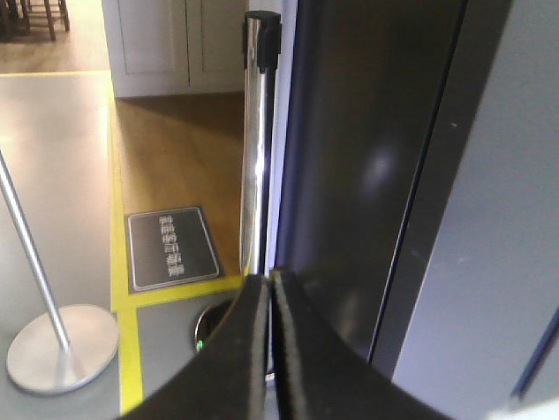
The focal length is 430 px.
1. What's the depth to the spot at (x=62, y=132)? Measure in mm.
2308
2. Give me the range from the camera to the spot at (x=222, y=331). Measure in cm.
8
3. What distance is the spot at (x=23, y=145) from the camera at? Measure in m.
2.15
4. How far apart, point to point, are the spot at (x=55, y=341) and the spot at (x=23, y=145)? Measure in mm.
1386
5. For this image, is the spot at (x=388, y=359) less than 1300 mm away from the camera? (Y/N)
Y
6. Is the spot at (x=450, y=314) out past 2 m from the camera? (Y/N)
N
